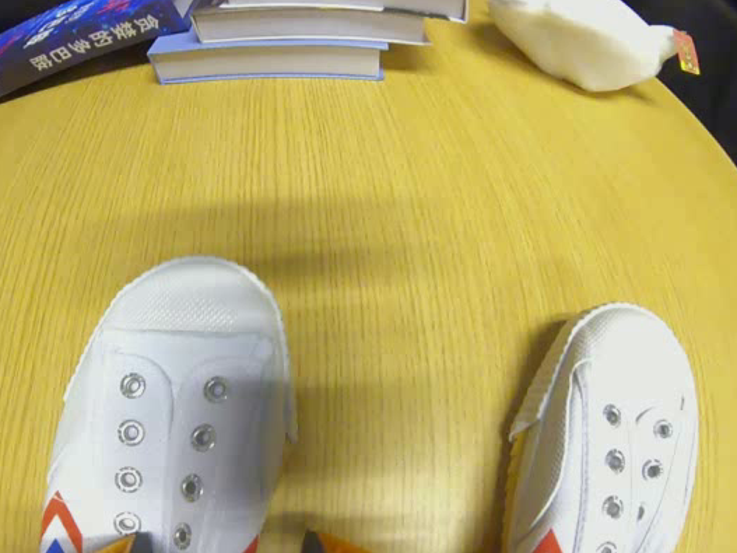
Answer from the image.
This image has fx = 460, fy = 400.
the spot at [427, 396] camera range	7 inches
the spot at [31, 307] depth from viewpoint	8 inches
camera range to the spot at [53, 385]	7 inches
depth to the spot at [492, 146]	10 inches
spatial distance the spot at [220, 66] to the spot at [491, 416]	12 inches
